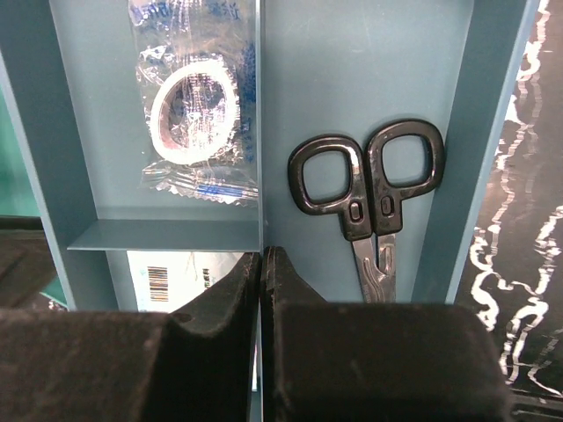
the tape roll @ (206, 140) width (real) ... 3.2 cm
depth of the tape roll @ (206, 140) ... 12.5 cm
